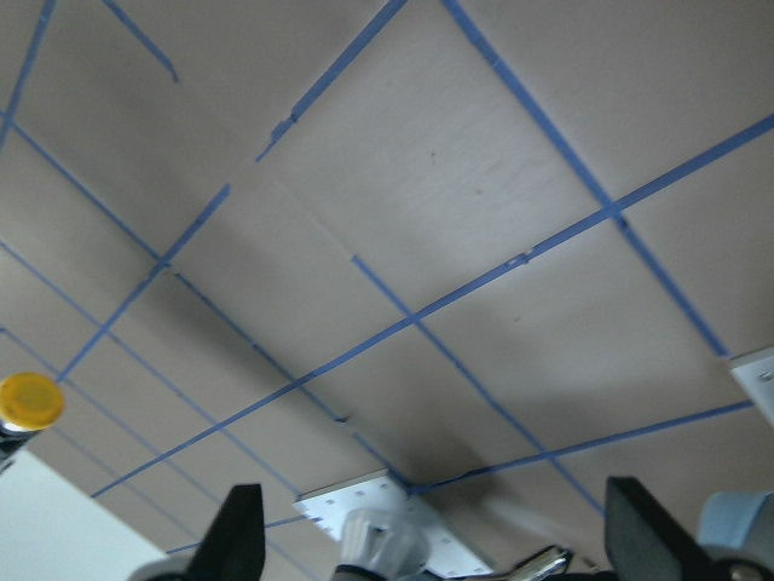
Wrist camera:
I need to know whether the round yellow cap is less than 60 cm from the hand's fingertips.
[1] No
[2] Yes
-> [2]
